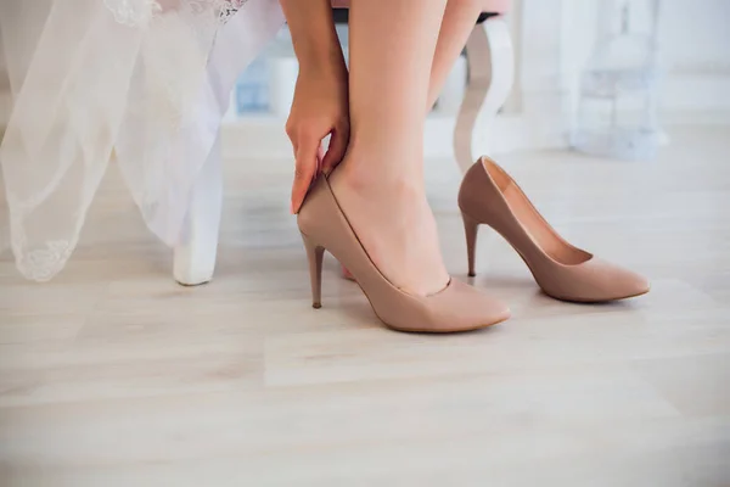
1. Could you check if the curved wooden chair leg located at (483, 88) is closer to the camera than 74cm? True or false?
False
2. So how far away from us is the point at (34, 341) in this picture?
Approximately 92.3cm
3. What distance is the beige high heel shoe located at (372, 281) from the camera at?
Approximately 93.7cm
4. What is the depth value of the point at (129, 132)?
Approximately 98.4cm
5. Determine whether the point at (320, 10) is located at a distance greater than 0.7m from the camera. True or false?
True
